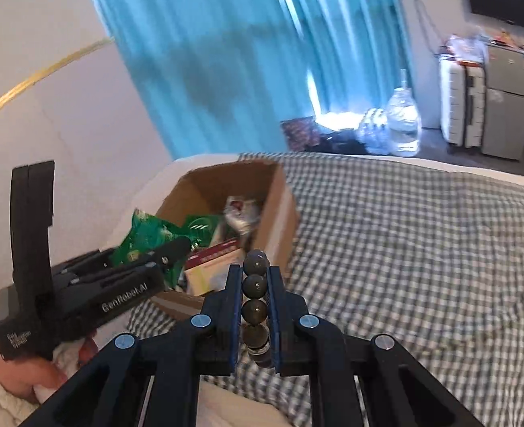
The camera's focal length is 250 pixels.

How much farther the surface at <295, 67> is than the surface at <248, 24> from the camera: 0.49 metres.
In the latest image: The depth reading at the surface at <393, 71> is 1.50 metres.
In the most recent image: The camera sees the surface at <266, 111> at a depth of 1.36 metres.
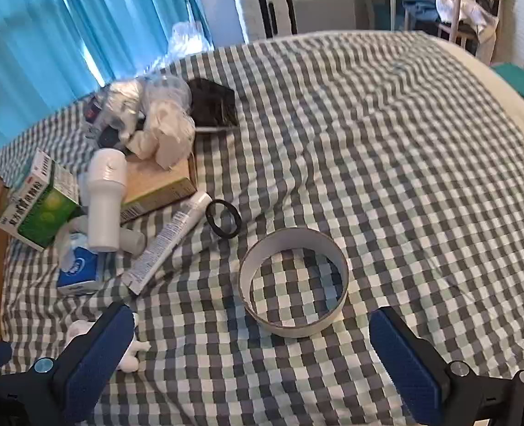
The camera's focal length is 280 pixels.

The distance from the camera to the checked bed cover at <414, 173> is 0.28 metres.
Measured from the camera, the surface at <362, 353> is 0.19 metres away.
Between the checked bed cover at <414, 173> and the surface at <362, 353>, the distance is 0.20 metres.
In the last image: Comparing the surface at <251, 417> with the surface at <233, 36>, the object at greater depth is the surface at <233, 36>.
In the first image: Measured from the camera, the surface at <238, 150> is 1.22 metres away.
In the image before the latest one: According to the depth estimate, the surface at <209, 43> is 0.93 metres from the camera.
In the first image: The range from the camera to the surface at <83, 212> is 0.60 metres.
